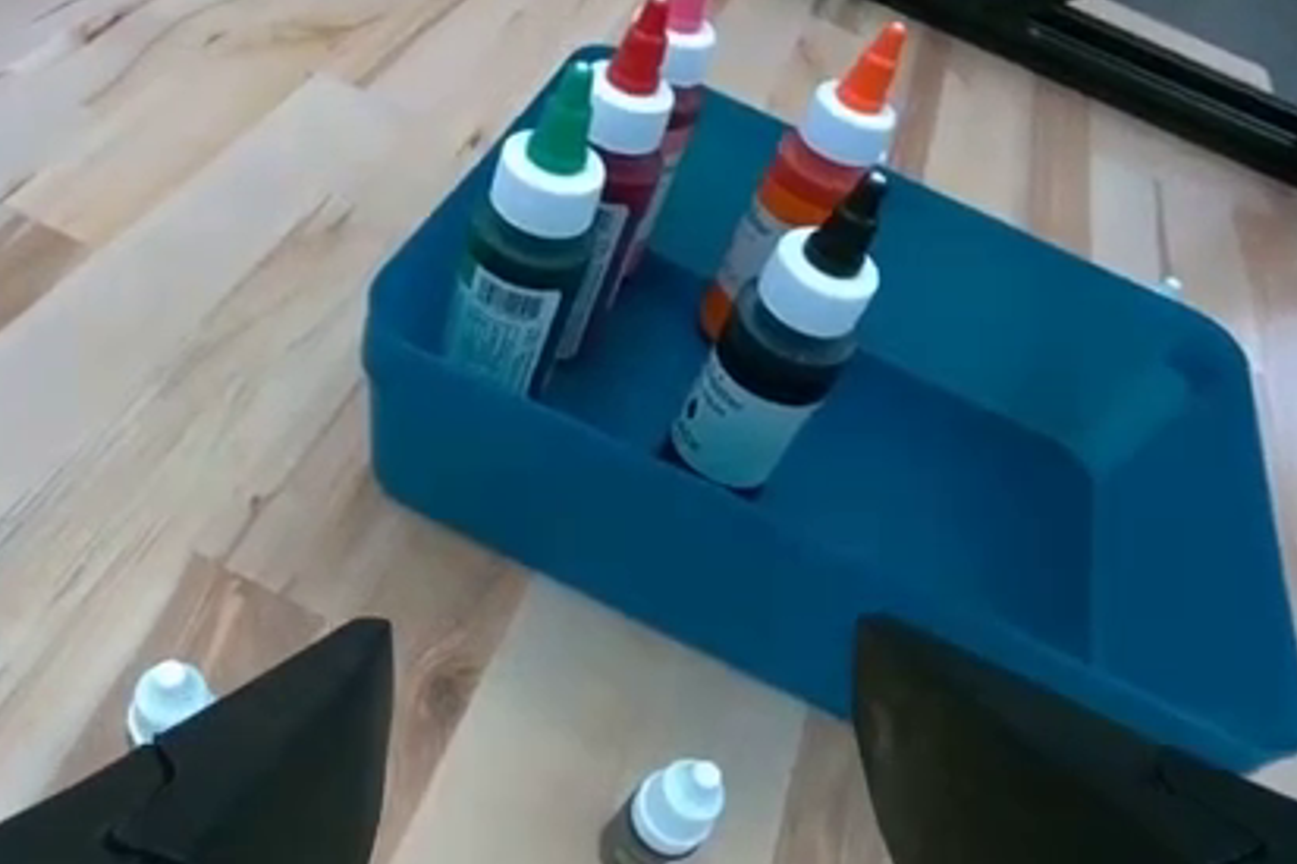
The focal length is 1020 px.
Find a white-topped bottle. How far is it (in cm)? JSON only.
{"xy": [651, 837], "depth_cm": 23.3}
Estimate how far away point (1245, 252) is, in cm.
56.0
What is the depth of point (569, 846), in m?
0.253
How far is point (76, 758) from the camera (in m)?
0.236
